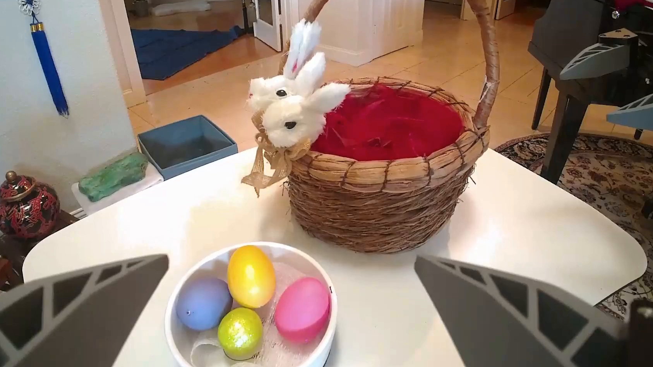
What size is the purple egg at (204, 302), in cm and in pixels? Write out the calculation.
Physical size ≈ 4.5 cm
Opposite edges: (175, 307), (231, 299)
Apparent size = √((231 − 175)² + (307 − 299)²) = 57 px
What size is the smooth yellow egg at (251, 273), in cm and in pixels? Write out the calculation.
Physical size ≈ 5.2 cm
Opposite edges: (251, 245), (251, 308)
Apparent size = 308 − 245 = 63 px
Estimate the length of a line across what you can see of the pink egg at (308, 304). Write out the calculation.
Physical size ≈ 5.1 cm
Opposite edges: (280, 333), (327, 287)
Apparent size = √((327 − 280)² + (333 − 287)²) = 66 px
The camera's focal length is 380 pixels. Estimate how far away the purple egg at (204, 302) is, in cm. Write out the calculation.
Depth = focal length × physical size ÷ apparent size = 380 × 4.5 ÷ 57 = 30.0 cm
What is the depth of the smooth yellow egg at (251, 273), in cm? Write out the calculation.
Depth = focal length × physical size ÷ apparent size = 380 × 5.2 ÷ 63 = 31.4 cm
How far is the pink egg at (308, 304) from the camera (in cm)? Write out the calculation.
Depth = focal length × physical size ÷ apparent size = 380 × 5.1 ÷ 66 = 29.4 cm
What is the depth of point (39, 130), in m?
1.297
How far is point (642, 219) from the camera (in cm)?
141.8
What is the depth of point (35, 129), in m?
1.286
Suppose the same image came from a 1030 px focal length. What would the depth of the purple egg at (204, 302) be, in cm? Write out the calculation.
Depth = focal length × physical size ÷ apparent size = 1030 × 4.5 ÷ 57 = 81.3 cm
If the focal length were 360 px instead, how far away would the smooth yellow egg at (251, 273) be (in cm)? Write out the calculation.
Depth = focal length × physical size ÷ apparent size = 360 × 5.2 ÷ 63 = 29.7 cm
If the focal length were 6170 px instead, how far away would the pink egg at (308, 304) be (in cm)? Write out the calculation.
Depth = focal length × physical size ÷ apparent size = 6170 × 5.1 ÷ 66 = 476.8 cm
